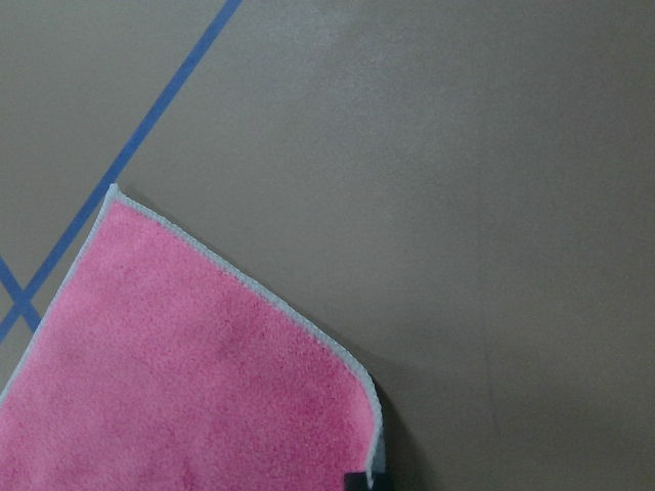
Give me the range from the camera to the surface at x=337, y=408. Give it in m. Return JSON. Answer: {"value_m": 0.205}
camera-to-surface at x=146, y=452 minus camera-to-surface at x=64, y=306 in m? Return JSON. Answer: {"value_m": -0.041}
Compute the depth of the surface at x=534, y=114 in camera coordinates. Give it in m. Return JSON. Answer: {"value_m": 0.199}
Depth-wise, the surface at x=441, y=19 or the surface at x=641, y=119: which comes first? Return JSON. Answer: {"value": "surface at x=641, y=119"}
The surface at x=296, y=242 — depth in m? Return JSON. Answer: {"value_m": 0.232}
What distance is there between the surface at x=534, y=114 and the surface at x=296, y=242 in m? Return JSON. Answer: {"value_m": 0.121}
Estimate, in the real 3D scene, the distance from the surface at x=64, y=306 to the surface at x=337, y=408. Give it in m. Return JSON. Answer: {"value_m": 0.180}
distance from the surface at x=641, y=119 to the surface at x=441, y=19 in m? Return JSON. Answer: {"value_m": 0.098}
